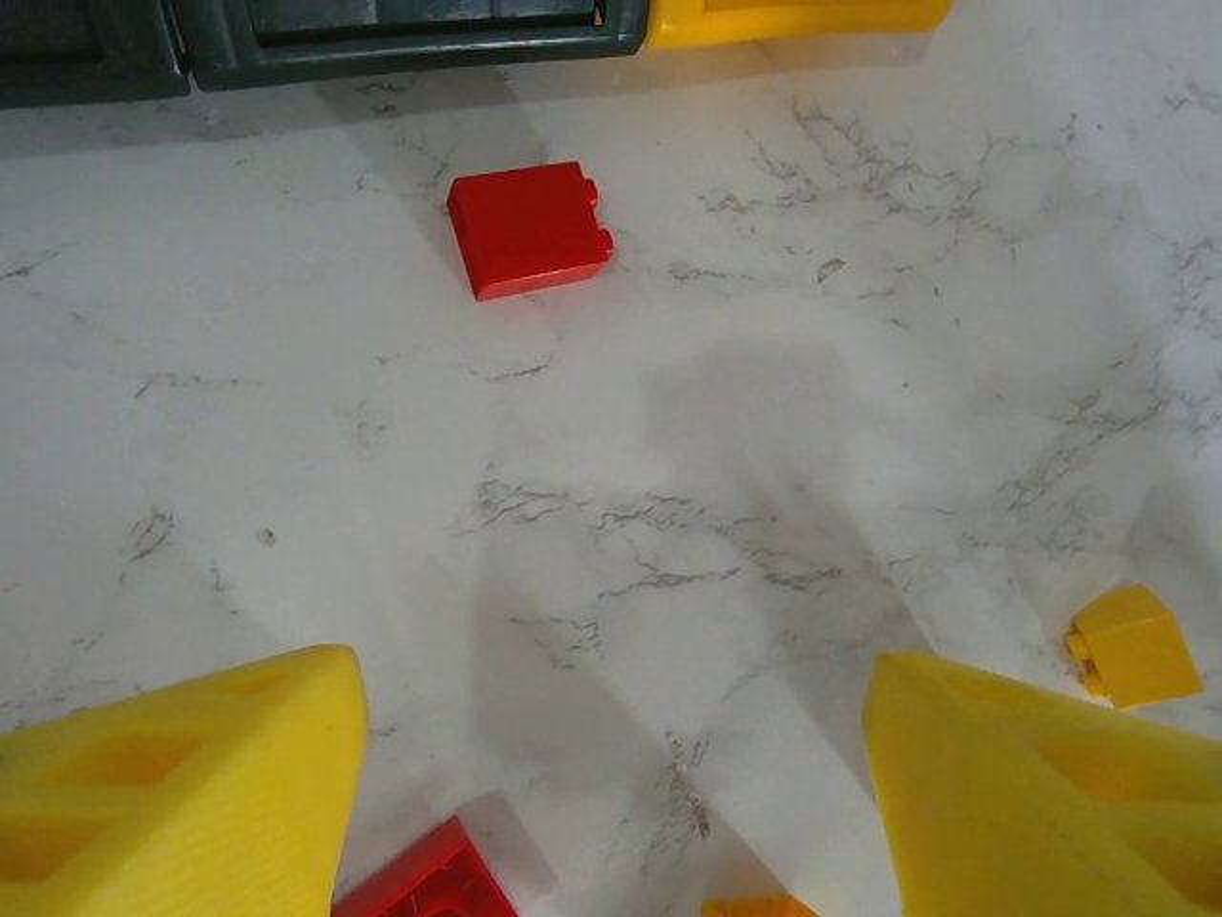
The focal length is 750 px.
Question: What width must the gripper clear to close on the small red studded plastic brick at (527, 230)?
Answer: Around 4.0cm.

